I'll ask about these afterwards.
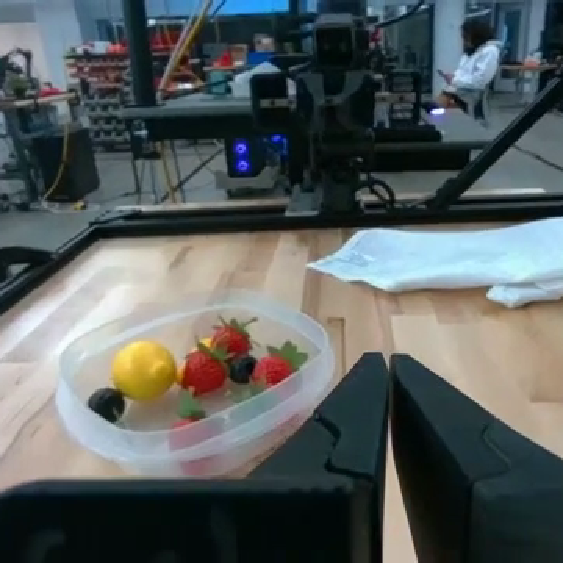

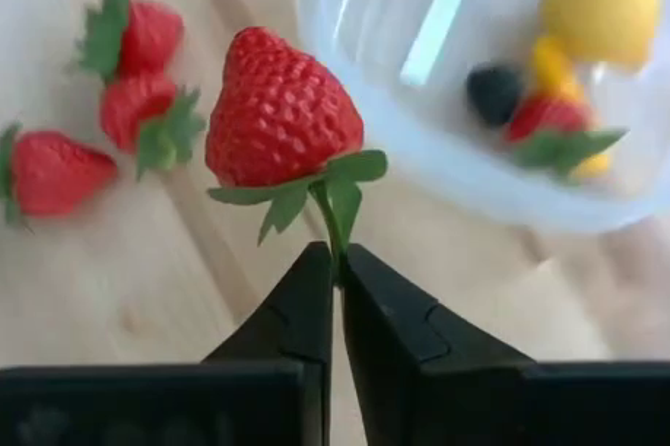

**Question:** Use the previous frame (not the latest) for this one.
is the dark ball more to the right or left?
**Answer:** left

